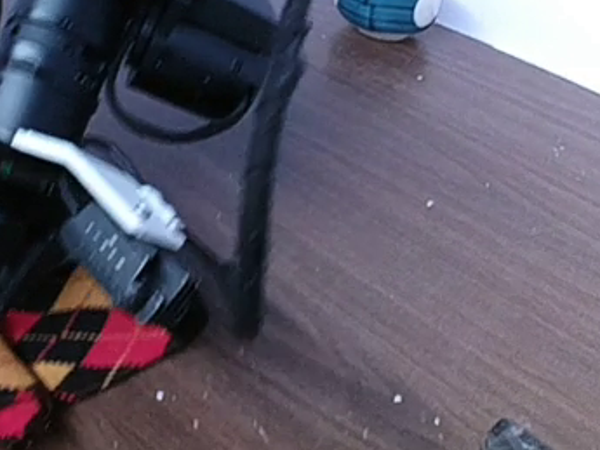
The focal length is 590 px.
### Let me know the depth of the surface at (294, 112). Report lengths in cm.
Approx. 45.0 centimeters

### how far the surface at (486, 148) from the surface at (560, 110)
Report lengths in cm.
Approx. 12.3 centimeters

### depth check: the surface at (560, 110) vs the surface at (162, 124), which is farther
The surface at (560, 110)

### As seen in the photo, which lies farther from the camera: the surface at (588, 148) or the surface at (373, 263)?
The surface at (588, 148)

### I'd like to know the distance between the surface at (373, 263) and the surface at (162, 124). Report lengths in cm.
Approx. 19.1 centimeters

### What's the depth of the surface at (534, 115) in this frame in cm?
Approx. 48.7 centimeters

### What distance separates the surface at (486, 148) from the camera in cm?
Approx. 44.0 centimeters

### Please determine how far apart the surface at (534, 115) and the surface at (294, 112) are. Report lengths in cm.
Approx. 21.5 centimeters

